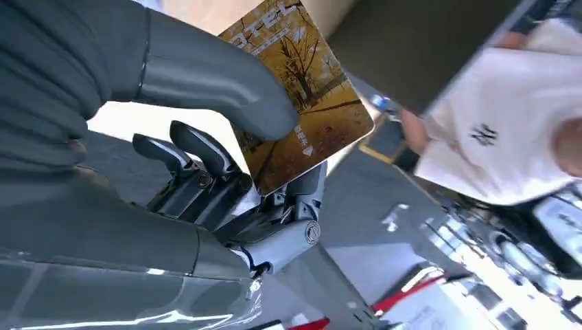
| depth to point (401, 159) | 268 cm |
| camera range to point (357, 43) | 40 cm |
| point (454, 212) camera distance | 193 cm |
| closest between point (421, 90) and point (368, 58) | point (421, 90) |
| camera-to-point (323, 308) distance | 144 cm |
| point (353, 182) z-depth | 242 cm |
| dist point (357, 43) to point (454, 212) | 187 cm |
